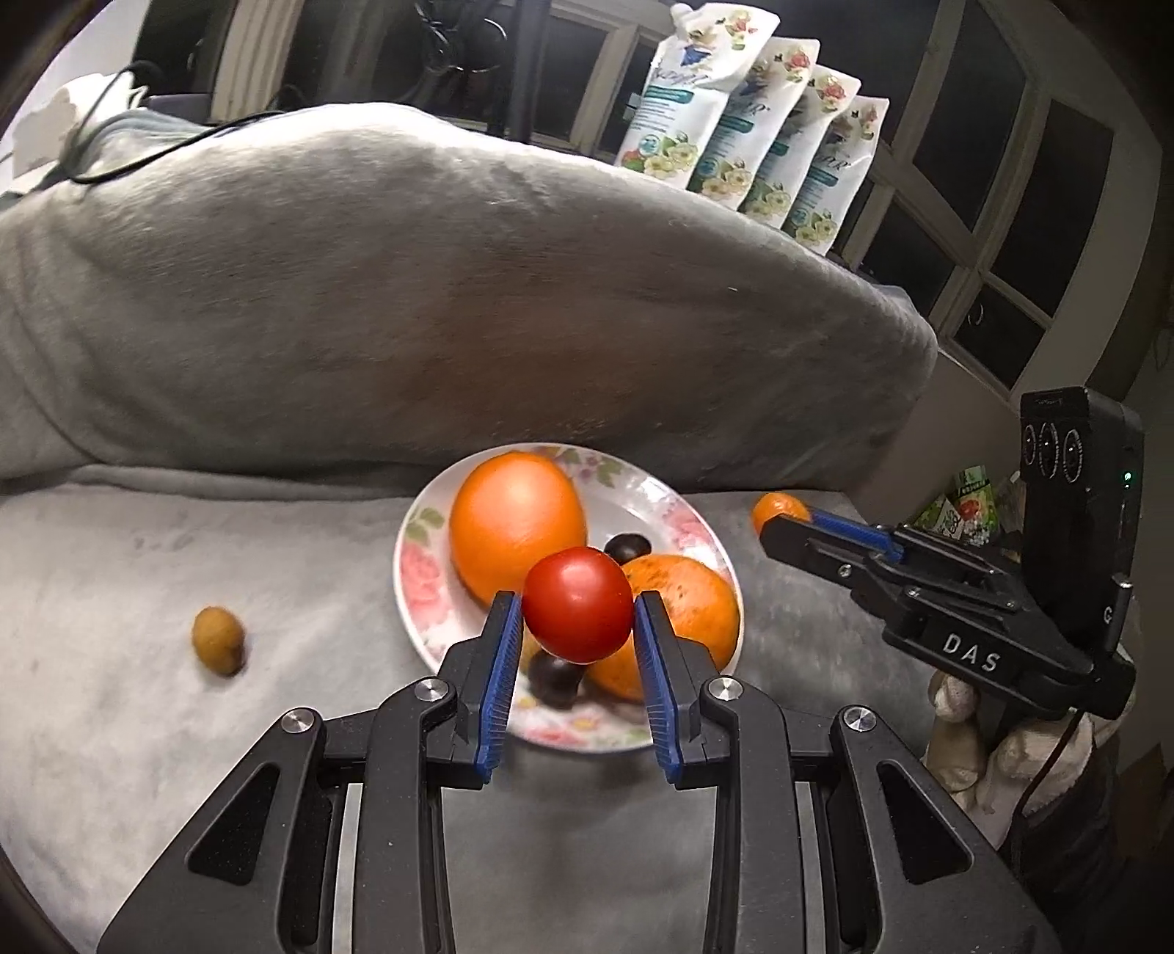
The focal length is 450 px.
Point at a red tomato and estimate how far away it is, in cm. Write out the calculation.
Position in the image: (577, 594)
Endpoints: (555, 553), (602, 658)
Span in the image = sqrt((602 - 555)^2 + (658 - 553)^2) = 115 px
Physical span ≈ 3.1 cm
Depth = focal length * physical span / span in the image = 450 * 3.1 / 115 = 12.1 cm
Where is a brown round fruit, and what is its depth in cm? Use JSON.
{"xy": [218, 634], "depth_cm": 13.9}
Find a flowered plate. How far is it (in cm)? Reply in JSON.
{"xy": [621, 498], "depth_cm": 27.8}
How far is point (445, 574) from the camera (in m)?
0.208
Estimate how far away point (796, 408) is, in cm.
31.2
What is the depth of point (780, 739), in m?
0.063
